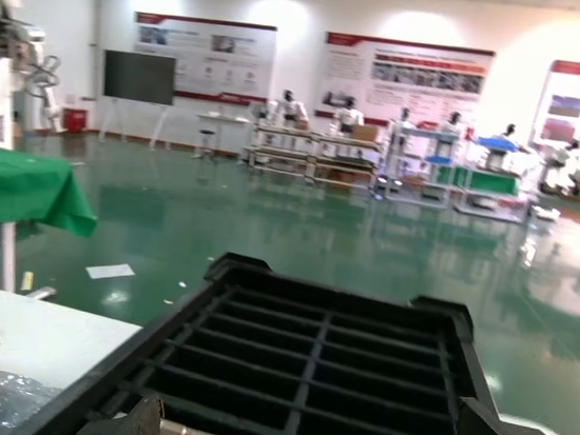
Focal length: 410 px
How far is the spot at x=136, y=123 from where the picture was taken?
286 in
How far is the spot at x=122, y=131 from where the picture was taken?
289 in
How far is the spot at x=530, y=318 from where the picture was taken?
116 in
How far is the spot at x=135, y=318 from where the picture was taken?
81 in
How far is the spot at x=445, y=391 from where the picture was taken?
16 in
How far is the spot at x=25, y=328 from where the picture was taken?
24 in
